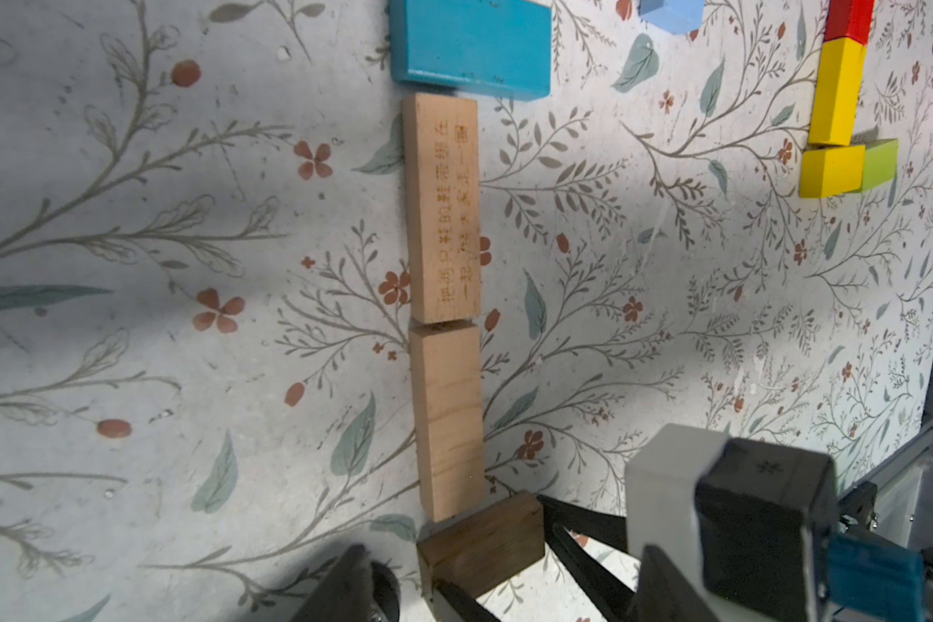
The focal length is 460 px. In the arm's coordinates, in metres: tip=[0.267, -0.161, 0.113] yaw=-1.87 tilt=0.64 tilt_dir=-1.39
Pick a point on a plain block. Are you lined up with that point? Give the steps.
Plain block: at (448, 422)
Spot straight below the gripper: (362, 412)
Gap right in the picture ≈ 0.029 m
Gap up in the picture ≈ -0.007 m
Picture right, in the arm's axes = (cos(yaw), sin(yaw)) = (cos(-1.87), sin(-1.87)) = (-0.295, -0.956)
Picture up, in the arm's axes = (-sin(yaw), cos(yaw)) = (0.956, -0.295)
Move = gap right × picture right + gap up × picture up = 0.029 × (-0.295, -0.956) + (-0.007) × (0.956, -0.295) = (-0.015, -0.026) m
Goal = tip + move = (0.267, -0.161) + (-0.015, -0.026) = (0.252, -0.187) m
Distance to move = √((-0.015)² + (-0.026)²) = 0.030 m
Lined up (within 0.02 m)? 0.030 ≥ 0.02, so no
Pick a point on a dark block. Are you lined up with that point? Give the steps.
Dark block: at (479, 551)
Spot straight below the gripper: (362, 412)
Gap right in the picture ≈ 0.042 m
Gap up in the picture ≈ -0.065 m
Picture right, in the arm's axes = (cos(yaw), sin(yaw)) = (cos(-1.87), sin(-1.87)) = (-0.295, -0.956)
Picture up, in the arm's axes = (-sin(yaw), cos(yaw)) = (0.956, -0.295)
Move = gap right × picture right + gap up × picture up = 0.042 × (-0.295, -0.956) + (-0.065) × (0.956, -0.295) = (-0.075, -0.021) m
Goal = tip + move = (0.267, -0.161) + (-0.075, -0.021) = (0.192, -0.182) m
Distance to move = √((-0.075)² + (-0.021)²) = 0.078 m
Lined up (within 0.02 m)? 0.078 ≥ 0.02, so no
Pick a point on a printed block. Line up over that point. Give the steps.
Printed block: at (442, 210)
Spot straight below the gripper: (362, 412)
Gap right in the picture ≈ 0.028 m
Gap up in the picture ≈ 0.071 m
Picture right, in the arm's axes = (cos(yaw), sin(yaw)) = (cos(-1.87), sin(-1.87)) = (-0.295, -0.956)
Picture up, in the arm's axes = (-sin(yaw), cos(yaw)) = (0.956, -0.295)
Move = gap right × picture right + gap up × picture up = 0.028 × (-0.295, -0.956) + 0.071 × (0.956, -0.295) = (0.060, -0.048) m
Goal = tip + move = (0.267, -0.161) + (0.060, -0.048) = (0.327, -0.209) m
Distance to move = √(0.060² + (-0.048)²) = 0.077 m
Lined up before the move (within 0.02 m)? 0.077 ≥ 0.02, so no
